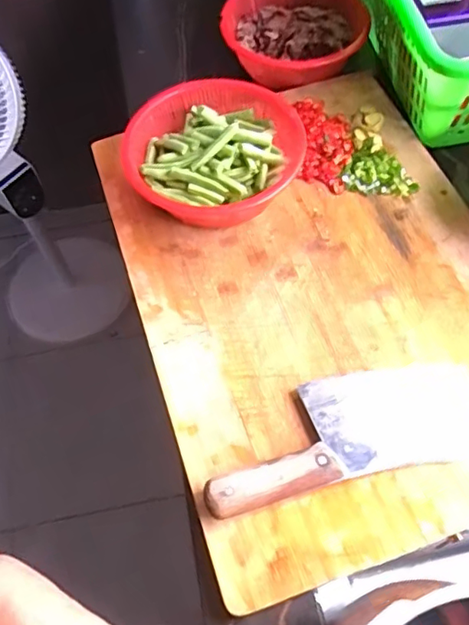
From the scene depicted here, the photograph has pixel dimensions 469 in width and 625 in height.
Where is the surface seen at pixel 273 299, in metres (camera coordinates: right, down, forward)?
(0.036, -0.012, 0.514)

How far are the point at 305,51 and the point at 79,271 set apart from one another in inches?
37.10

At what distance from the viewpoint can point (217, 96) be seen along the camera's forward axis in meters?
0.58

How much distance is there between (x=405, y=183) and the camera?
1.859 ft

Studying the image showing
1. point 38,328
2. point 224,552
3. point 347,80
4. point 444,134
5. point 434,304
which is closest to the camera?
point 224,552

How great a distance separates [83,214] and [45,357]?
38.7 centimetres

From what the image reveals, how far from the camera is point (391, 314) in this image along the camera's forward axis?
507mm

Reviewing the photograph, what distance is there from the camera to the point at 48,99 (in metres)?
1.28

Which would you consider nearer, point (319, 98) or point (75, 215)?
point (319, 98)

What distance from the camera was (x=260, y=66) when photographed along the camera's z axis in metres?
0.65

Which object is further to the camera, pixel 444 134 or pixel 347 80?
pixel 347 80

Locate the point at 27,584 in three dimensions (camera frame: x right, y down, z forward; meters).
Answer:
(-0.100, 0.132, 0.273)

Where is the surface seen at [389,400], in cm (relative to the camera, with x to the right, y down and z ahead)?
(12.6, 7.2, 45.7)

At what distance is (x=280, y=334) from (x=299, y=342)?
18mm

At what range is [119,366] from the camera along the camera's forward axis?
1.44 meters

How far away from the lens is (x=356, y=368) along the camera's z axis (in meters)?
0.48

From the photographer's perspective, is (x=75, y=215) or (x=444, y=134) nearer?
(x=444, y=134)

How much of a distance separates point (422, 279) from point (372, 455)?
0.593 feet

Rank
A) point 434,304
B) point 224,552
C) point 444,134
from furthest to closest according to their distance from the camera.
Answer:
point 444,134 → point 434,304 → point 224,552

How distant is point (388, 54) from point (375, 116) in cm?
7.4

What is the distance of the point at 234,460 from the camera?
446 millimetres

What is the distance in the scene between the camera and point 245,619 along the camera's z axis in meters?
0.41

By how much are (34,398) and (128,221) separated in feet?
3.28
